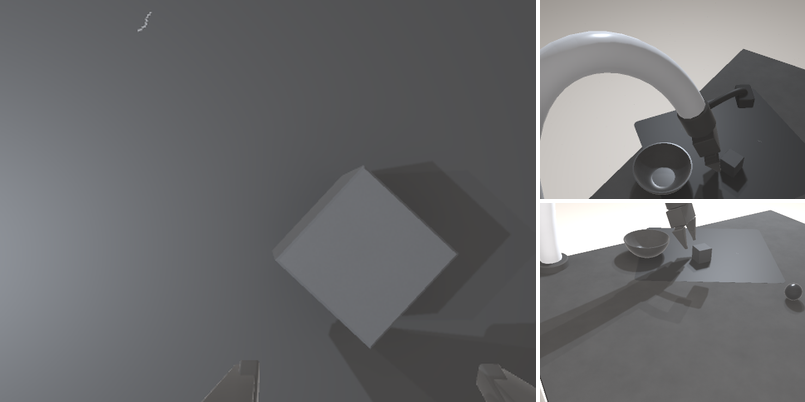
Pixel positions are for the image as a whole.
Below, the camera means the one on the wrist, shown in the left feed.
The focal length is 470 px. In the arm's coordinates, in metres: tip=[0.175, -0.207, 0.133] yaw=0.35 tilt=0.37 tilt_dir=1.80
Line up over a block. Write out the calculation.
Block: at (364, 254)
Where the gripper would land: (342, 335)
Gap right in the picture ≈ 0.000 m
Gap up in the picture ≈ 0.035 m
Picture right, in the arm's axes = (cos(yaw), sin(yaw)) = (cos(0.35), sin(0.35)) = (0.939, 0.343)
Picture up, in the arm's axes = (-sin(yaw), cos(yaw)) = (-0.343, 0.939)
Move = gap right × picture right + gap up × picture up = 0.000 × (0.939, 0.343) + 0.035 × (-0.343, 0.939) = (-0.012, 0.033) m
Goal = tip + move = (0.175, -0.207) + (-0.012, 0.033) = (0.163, -0.174) m
Distance to move = √((-0.012)² + 0.033²) = 0.035 m
Already lined up (within 0.02 m)? 0.035 ≥ 0.02, so no
